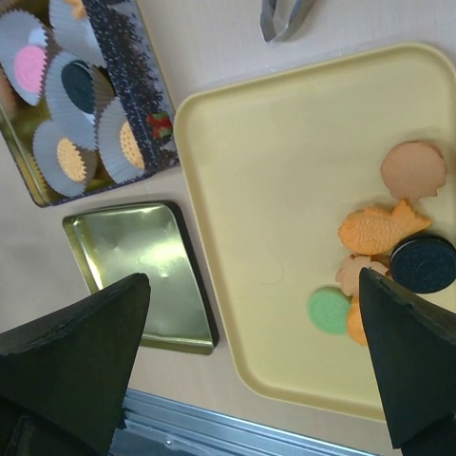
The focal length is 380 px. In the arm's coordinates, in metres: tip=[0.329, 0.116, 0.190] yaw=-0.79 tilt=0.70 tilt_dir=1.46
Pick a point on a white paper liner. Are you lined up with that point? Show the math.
White paper liner: pixel (6, 43)
Going straight down, the gripper lands at: (358, 190)
Error right in the picture ≈ -0.335 m
Error up in the picture ≈ 0.118 m
Picture right, in the arm's axes = (cos(yaw), sin(yaw)) = (cos(-0.79), sin(-0.79)) = (0.704, -0.710)
Picture up, in the arm's axes = (-sin(yaw), cos(yaw)) = (0.710, 0.704)
Move = error right × picture right + error up × picture up = -0.335 × (0.704, -0.710) + 0.118 × (0.710, 0.704) = (-0.152, 0.321) m
Goal = tip + move = (0.329, 0.116) + (-0.152, 0.321) = (0.177, 0.437) m
Distance to move = √((-0.152)² + 0.321²) = 0.355 m
Lined up (within 0.02 m)? 0.355 ≥ 0.02, so no
